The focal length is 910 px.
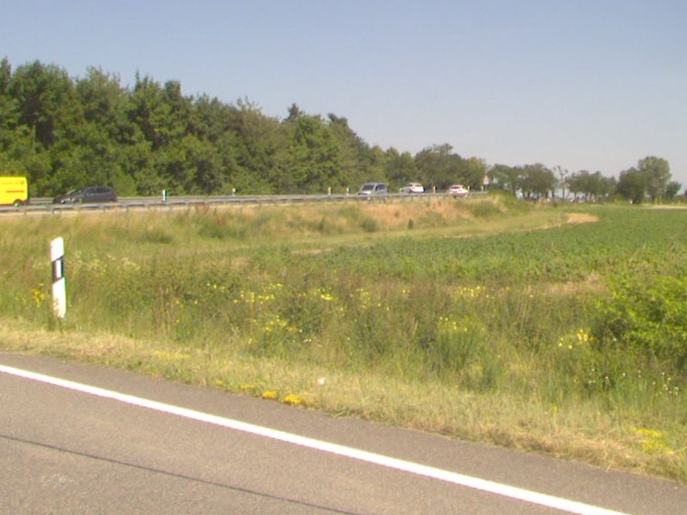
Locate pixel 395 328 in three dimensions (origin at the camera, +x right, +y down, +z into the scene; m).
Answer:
(0.57, 0.73, 10.02)

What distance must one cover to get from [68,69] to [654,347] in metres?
65.1

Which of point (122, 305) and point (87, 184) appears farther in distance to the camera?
point (87, 184)

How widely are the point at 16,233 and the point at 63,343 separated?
28.9m

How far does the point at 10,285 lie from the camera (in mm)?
15471

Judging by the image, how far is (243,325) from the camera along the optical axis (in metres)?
11.5

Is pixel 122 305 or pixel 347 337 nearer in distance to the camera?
pixel 347 337

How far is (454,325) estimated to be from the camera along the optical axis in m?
9.12

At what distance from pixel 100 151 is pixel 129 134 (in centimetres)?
500

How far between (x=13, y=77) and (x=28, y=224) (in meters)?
31.9

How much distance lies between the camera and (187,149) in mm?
73227

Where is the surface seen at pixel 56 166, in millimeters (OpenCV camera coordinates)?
(-20811, -6391, 65775)

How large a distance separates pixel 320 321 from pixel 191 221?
3971 centimetres

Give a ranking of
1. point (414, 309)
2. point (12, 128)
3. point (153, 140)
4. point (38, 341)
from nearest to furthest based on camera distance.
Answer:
point (38, 341) → point (414, 309) → point (12, 128) → point (153, 140)

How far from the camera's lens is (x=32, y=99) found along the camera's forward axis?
225 ft

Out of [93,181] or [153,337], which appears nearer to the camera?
[153,337]

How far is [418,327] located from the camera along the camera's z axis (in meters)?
10.3

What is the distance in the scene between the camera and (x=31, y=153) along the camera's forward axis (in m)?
61.2

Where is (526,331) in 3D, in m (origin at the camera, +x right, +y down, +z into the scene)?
(1.98, 0.76, 9.87)

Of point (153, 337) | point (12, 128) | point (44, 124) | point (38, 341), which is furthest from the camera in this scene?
point (44, 124)

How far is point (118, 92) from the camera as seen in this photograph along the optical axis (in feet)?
254

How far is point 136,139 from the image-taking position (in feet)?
233

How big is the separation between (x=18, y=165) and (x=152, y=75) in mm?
17344
